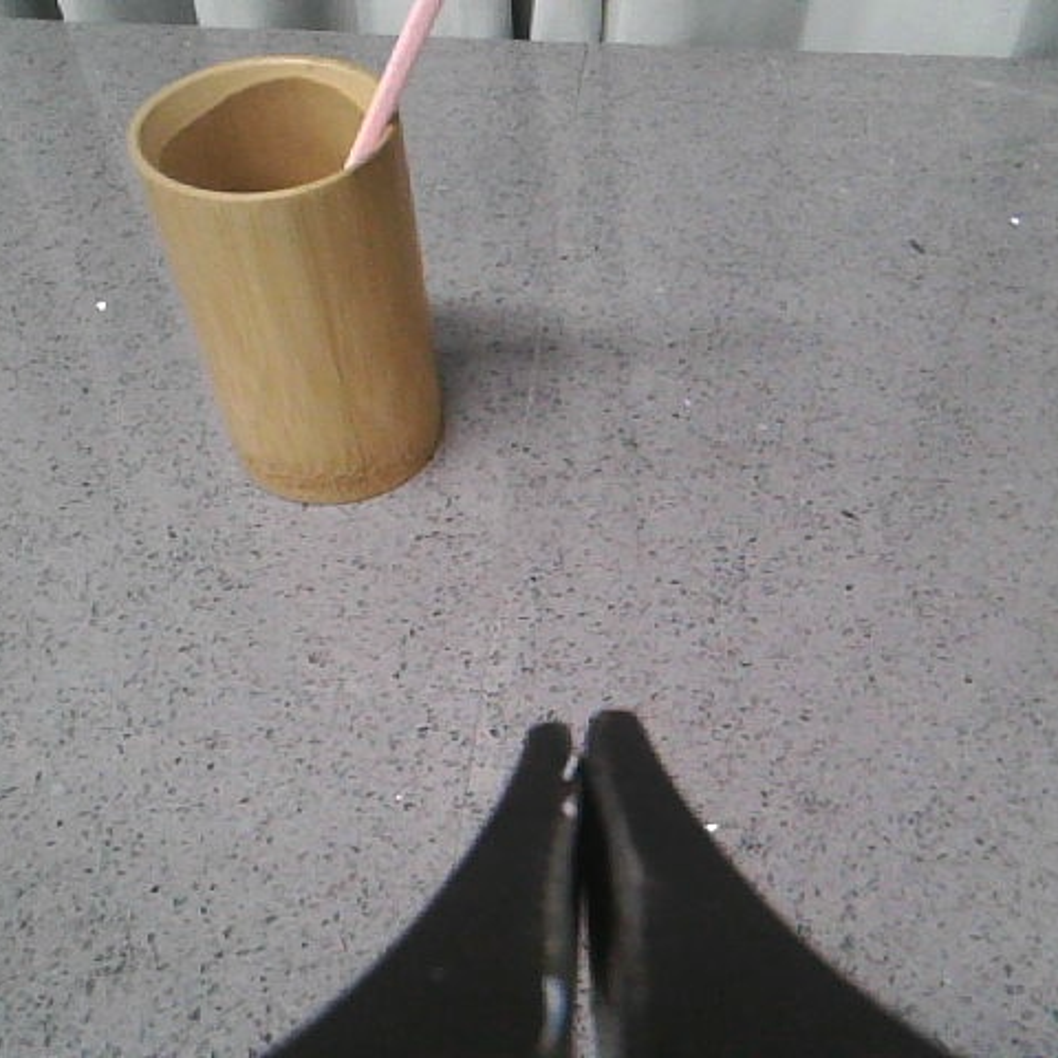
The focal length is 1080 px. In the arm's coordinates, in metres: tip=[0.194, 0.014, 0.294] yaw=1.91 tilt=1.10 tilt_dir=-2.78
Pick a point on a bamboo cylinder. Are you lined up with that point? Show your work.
Bamboo cylinder: pixel (292, 252)
Where the gripper would land, going straight down: below the picture
Gap right in the picture ~ -0.086 m
Gap up in the picture ~ 0.204 m
Picture right, in the arm's axes = (cos(yaw), sin(yaw)) = (cos(1.91), sin(1.91)) = (-0.333, 0.943)
Picture up, in the arm's axes = (-sin(yaw), cos(yaw)) = (-0.943, -0.333)
Move = gap right * picture right + gap up * picture up = -0.086 * (-0.333, 0.943) + 0.204 * (-0.943, -0.333) = (-0.164, -0.149) m
Goal = tip + move = (0.194, 0.014) + (-0.164, -0.149) = (0.030, -0.135) m
Distance to move = sqrt((-0.164)**2 + (-0.149)**2) = 0.222 m
Lined up (within 0.02 m)? 0.222 >= 0.02, so no
